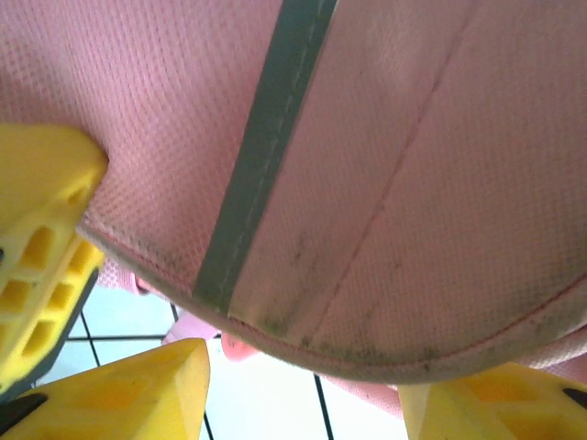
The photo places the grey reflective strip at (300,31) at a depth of 0.071 m.
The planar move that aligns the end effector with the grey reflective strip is 0.001 m left and 0.075 m up.
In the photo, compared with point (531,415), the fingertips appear higher.
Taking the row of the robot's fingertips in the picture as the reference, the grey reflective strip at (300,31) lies above it.
